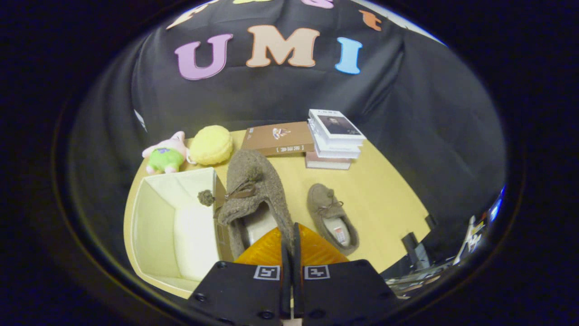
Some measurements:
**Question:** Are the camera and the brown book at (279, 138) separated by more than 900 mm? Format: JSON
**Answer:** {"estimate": false}

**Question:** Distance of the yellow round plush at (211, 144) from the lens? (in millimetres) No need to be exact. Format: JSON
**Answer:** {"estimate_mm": 435}

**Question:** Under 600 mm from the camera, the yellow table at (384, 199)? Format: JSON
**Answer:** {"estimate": true}

